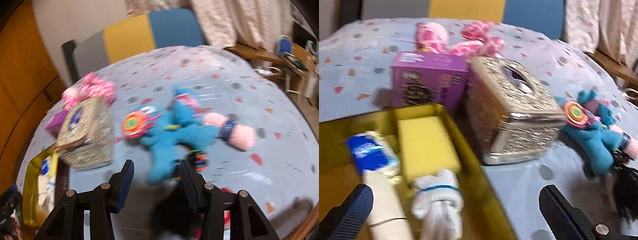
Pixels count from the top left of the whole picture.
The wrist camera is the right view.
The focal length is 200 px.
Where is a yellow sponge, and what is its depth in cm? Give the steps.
Location: (426, 147)
Endpoints: (400, 152), (450, 140)
Span in the image = sqrt((450 - 400)^2 + (152 - 140)^2) = 51 px
True span ≈ 7.1 cm
Distance = focal length * true span / span in the image = 200 * 7.1 / 51 = 27.8 cm
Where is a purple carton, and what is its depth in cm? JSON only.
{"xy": [429, 82], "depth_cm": 30.3}
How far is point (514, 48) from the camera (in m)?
0.677
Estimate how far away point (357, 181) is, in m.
0.244
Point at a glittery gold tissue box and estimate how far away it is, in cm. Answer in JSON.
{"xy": [511, 114], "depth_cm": 23.4}
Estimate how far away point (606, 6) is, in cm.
83.6
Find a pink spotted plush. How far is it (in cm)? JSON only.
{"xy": [433, 38], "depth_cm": 37.4}
